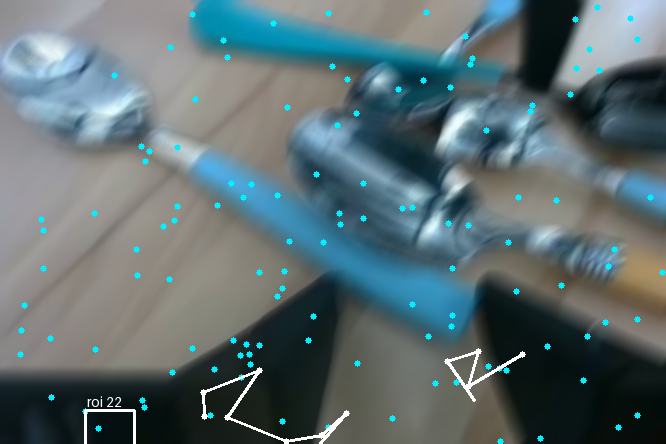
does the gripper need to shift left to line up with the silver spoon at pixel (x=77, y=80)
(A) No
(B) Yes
B
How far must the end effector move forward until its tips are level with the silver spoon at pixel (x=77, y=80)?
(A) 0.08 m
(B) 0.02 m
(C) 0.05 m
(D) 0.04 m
D
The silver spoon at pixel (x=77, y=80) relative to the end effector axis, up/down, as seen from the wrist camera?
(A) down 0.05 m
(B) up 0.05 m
B
